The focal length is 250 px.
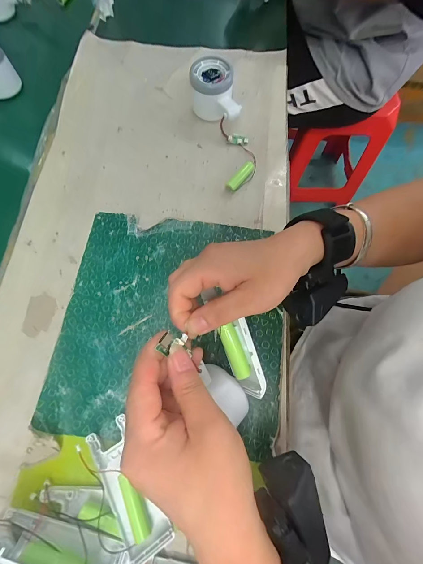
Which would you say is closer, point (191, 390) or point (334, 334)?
point (191, 390)

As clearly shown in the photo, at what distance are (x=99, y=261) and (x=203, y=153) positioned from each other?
0.684 ft

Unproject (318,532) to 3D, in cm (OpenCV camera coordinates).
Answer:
(7.6, 17.9, 18.0)

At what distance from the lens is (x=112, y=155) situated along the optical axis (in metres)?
0.35

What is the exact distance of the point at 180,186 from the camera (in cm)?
34.1

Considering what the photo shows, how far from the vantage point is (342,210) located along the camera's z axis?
23.0 centimetres

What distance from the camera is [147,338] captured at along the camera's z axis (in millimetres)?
278

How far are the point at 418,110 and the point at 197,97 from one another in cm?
150.5

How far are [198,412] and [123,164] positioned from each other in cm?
33.3

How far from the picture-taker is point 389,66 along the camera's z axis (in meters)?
0.59

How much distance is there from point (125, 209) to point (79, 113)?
7.05 inches

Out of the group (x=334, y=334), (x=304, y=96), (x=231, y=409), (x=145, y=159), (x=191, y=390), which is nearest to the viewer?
(x=191, y=390)

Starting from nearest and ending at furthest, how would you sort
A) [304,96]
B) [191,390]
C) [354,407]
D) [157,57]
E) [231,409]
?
[191,390]
[354,407]
[231,409]
[157,57]
[304,96]

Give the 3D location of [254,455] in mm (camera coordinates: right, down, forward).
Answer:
(41, 165, 241)

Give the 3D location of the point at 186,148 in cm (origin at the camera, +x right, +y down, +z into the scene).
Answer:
(-3.5, -19.0, 36.2)

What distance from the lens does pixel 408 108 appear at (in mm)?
1230

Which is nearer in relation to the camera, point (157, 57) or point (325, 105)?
point (157, 57)

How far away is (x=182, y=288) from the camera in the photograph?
6.78 inches

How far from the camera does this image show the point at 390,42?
21.87 inches

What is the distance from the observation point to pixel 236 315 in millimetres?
171

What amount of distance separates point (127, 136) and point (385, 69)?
0.64 metres

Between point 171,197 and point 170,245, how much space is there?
0.229 ft

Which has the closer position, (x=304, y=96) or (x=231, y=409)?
(x=231, y=409)
